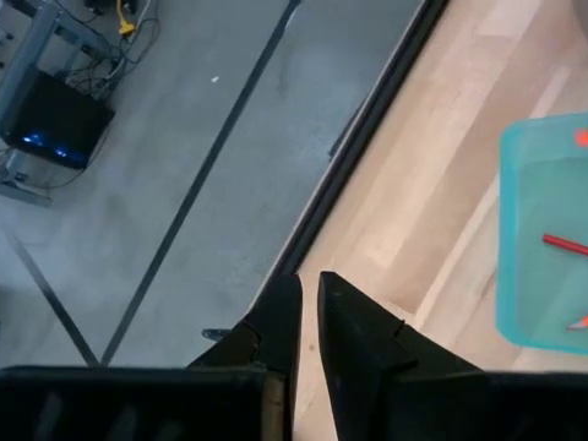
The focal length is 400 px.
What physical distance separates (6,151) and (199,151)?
1.54m

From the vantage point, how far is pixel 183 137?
212.4 cm

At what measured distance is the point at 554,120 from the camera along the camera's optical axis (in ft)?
1.12

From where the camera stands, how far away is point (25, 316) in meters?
2.48

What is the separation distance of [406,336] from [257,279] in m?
1.53

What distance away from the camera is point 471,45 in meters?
0.47

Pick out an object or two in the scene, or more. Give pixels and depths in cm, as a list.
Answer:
- teal tray [546,282]: 36.3 cm

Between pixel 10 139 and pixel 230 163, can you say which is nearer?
pixel 230 163

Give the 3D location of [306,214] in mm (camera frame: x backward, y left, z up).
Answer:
(-518, -16, 7)

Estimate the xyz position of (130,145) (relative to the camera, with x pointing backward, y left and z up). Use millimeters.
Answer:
(-2385, 1007, 463)

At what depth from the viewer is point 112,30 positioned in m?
2.62

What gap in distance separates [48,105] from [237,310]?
1.75 meters

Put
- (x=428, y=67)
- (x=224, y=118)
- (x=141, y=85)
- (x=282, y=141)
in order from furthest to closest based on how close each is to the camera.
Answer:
(x=141, y=85), (x=224, y=118), (x=282, y=141), (x=428, y=67)

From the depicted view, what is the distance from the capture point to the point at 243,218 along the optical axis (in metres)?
1.72

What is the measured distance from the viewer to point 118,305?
2.01 meters

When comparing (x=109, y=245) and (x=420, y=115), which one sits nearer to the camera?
(x=420, y=115)

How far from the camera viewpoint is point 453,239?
0.42 metres

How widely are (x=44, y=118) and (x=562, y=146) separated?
264.4 centimetres
